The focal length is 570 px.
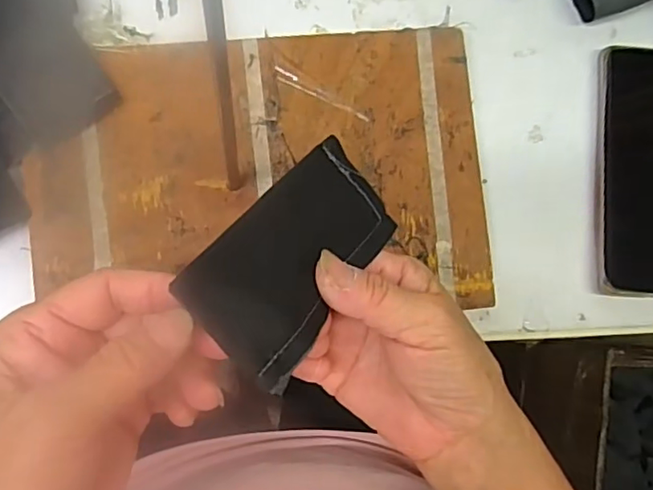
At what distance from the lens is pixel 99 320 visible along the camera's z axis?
20.4 cm

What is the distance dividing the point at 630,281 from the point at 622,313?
0.284ft

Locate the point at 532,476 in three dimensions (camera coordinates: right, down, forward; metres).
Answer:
(0.091, 0.104, 0.255)

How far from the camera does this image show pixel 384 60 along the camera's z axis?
0.367 metres

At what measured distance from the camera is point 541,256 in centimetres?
37.5

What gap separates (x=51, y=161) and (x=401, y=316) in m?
0.226

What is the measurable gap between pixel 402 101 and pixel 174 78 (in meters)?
0.139

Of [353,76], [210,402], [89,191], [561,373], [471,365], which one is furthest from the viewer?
[561,373]

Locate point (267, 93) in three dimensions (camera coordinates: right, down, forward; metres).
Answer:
(-0.037, -0.090, 0.353)

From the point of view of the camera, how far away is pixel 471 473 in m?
0.252

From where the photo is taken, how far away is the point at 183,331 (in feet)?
0.638

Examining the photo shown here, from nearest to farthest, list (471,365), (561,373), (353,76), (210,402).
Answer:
(210,402), (471,365), (353,76), (561,373)

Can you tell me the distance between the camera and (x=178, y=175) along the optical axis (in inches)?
13.35

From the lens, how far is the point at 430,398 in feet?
0.797

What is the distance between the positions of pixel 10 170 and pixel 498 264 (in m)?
0.298

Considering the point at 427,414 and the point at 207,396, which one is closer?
the point at 207,396

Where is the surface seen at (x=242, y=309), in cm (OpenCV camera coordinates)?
(-3.1, 2.4, 20.8)

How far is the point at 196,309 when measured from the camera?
0.656 ft

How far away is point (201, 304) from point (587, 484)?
2.009 feet

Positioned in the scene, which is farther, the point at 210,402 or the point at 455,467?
the point at 455,467

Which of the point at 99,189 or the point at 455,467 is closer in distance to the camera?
the point at 455,467

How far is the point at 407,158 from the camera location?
361mm

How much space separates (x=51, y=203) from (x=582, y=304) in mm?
333
